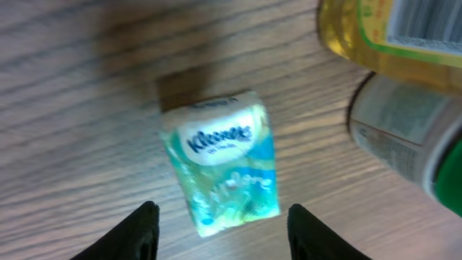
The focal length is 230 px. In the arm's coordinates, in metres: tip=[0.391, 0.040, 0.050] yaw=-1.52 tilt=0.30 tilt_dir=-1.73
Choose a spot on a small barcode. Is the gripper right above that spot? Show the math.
Small barcode: pixel (426, 20)
Where the gripper would land: (214, 177)
Error right in the picture ≈ 0.067 m
Error up in the picture ≈ 0.071 m
Picture right, in the arm's axes = (cos(yaw), sin(yaw)) = (cos(-1.52), sin(-1.52)) = (0.051, -0.999)
Picture up, in the arm's axes = (-sin(yaw), cos(yaw)) = (0.999, 0.051)
Move = error right × picture right + error up × picture up = 0.067 × (0.051, -0.999) + 0.071 × (0.999, 0.051) = (0.074, -0.063) m
Goal = tip + move = (0.391, 0.040) + (0.074, -0.063) = (0.465, -0.023) m
Length of the move = √(0.074² + (-0.063)²) = 0.097 m
Lined up (within 0.02 m)? 0.097 ≥ 0.02, so no
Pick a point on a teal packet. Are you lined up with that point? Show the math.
Teal packet: pixel (217, 136)
Where the gripper would land: (214, 177)
Error right in the picture ≈ 0.002 m
Error up in the picture ≈ 0.022 m
Picture right, in the arm's axes = (cos(yaw), sin(yaw)) = (cos(-1.52), sin(-1.52)) = (0.051, -0.999)
Picture up, in the arm's axes = (-sin(yaw), cos(yaw)) = (0.999, 0.051)
Move = error right × picture right + error up × picture up = 0.002 × (0.051, -0.999) + 0.022 × (0.999, 0.051) = (0.022, -0.001) m
Goal = tip + move = (0.391, 0.040) + (0.022, -0.001) = (0.413, 0.039) m
Length of the move = √(0.022² + (-0.001)²) = 0.022 m
Lined up (within 0.02 m)? 0.022 ≥ 0.02, so no
